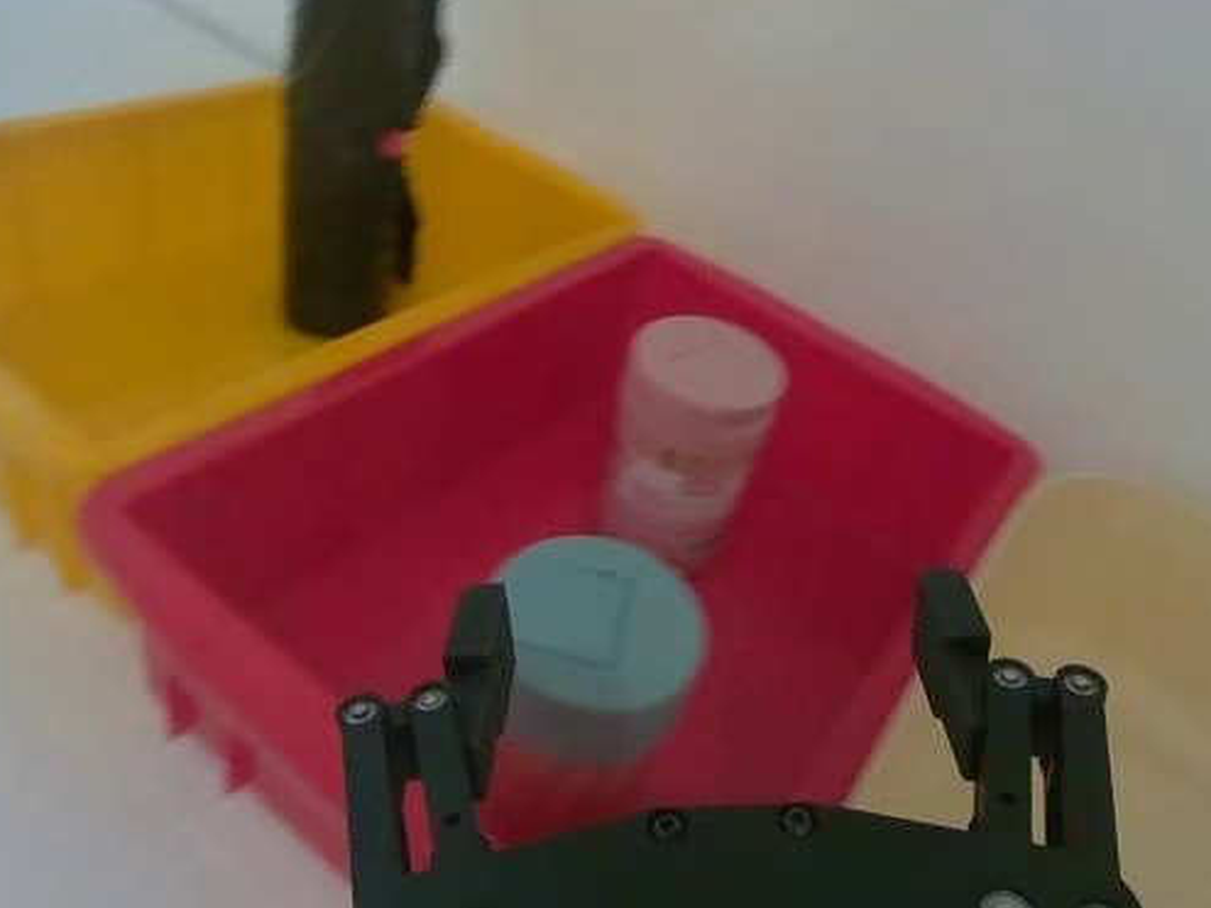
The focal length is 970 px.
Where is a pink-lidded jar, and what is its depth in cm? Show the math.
Position in the image: (696, 441)
Edge pixels: (620, 406), (755, 469)
Apparent size = √((755 − 620)² + (469 − 406)²) = 149 px
Actual size ≈ 4.8 cm
Distance from the camera = focal length × actual size / apparent size = 970 × 4.8 / 149 = 31.2 cm
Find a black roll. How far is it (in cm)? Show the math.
Position in the image: (360, 123)
Edge pixels: (284, 114), (415, 129)
Apparent size = √((415 − 284)² + (129 − 114)²) = 132 px
Actual size ≈ 4.5 cm
Distance from the camera = focal length × actual size / apparent size = 970 × 4.5 / 132 = 33.1 cm
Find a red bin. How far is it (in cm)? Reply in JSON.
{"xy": [881, 463], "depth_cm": 35.4}
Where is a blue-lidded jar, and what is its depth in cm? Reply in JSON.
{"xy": [598, 659], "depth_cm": 20.2}
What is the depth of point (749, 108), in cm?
42.5
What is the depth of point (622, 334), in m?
0.392
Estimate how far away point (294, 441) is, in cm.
26.2
